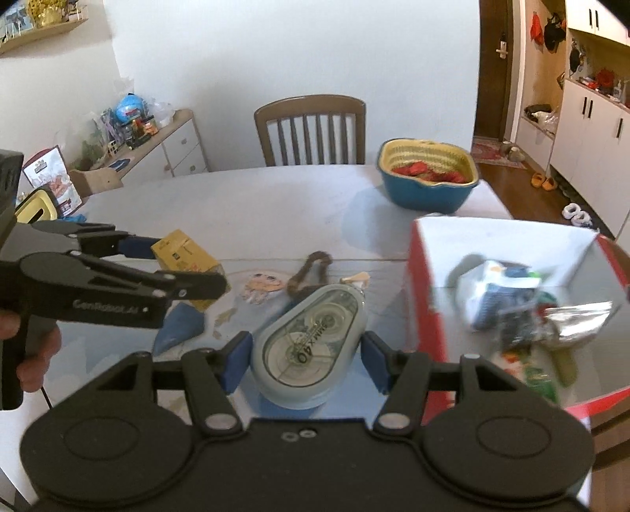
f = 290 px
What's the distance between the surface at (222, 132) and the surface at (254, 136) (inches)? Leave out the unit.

6.2

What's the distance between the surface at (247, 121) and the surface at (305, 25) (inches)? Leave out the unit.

20.0

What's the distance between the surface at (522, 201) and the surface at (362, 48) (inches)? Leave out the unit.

63.5

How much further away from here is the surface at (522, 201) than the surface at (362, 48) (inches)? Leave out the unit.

31.0

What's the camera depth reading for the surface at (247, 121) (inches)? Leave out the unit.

46.2

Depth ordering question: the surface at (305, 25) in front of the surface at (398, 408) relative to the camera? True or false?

false

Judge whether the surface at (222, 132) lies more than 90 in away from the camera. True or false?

false

